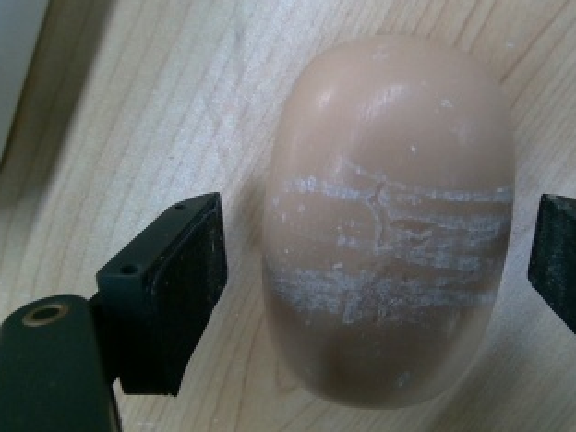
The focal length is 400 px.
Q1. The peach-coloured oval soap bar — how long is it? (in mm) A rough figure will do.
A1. 83 millimeters

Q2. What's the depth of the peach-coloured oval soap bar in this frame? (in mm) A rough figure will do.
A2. 82 millimeters

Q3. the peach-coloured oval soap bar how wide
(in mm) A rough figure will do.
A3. 55 millimeters

